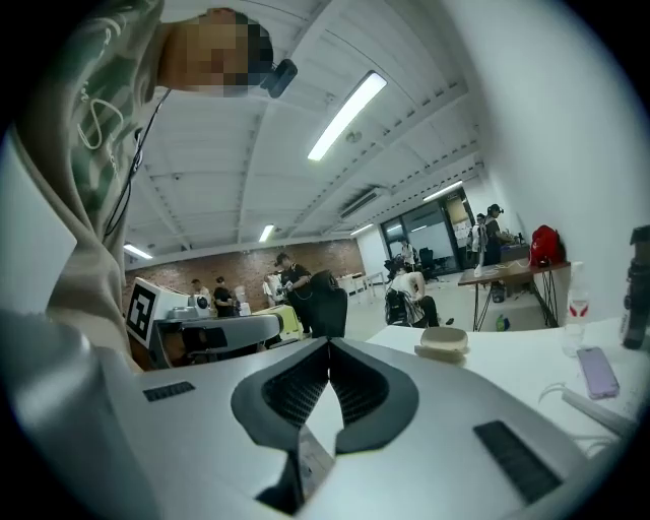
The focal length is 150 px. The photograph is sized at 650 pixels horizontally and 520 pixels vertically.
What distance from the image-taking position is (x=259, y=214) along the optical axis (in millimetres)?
3669

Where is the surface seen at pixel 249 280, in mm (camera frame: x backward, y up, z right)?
(-4646, -510, -2565)

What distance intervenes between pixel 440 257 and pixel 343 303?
4999 millimetres

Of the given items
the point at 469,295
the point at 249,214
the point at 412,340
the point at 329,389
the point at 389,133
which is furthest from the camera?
the point at 249,214

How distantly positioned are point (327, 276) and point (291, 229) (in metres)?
4.09

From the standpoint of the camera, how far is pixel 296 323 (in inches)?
95.99

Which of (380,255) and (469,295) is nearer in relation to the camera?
(469,295)

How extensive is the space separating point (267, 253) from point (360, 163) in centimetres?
402.5

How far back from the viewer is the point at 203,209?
261.8cm

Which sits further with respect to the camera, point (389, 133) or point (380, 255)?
point (380, 255)

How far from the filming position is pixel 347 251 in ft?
18.10

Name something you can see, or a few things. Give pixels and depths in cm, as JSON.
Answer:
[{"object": "case", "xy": [444, 342], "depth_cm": 44.1}]

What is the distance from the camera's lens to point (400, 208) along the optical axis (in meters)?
4.82

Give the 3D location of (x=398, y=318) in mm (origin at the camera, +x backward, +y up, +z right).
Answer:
(-1691, -636, 832)

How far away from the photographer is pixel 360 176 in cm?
306.0

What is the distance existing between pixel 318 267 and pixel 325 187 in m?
2.60

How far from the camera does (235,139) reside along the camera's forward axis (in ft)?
4.75

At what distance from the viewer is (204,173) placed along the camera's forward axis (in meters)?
1.76
